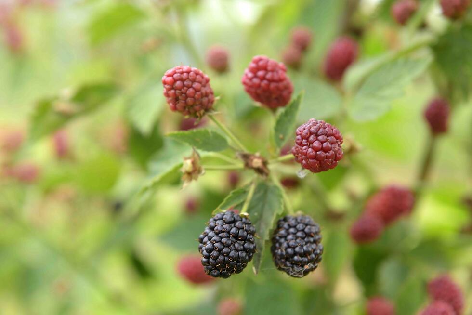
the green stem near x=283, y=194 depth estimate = 11 inches
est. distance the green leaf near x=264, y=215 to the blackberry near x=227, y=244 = 1 inch
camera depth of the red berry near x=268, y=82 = 11 inches
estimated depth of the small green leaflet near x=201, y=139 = 11 inches
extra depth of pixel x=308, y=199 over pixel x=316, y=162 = 4 inches
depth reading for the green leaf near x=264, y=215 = 11 inches
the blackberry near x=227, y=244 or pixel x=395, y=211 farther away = pixel x=395, y=211
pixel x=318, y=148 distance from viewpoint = 10 inches
